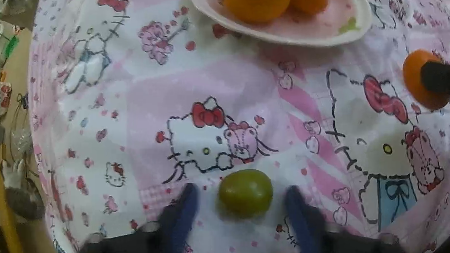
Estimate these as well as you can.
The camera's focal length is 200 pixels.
For someone standing in front of the camera and facing it, is the plate located at (346, 20) to their left or right?
left
If you stood in front of the camera looking at it, would the plate located at (346, 20) be on your right?
no
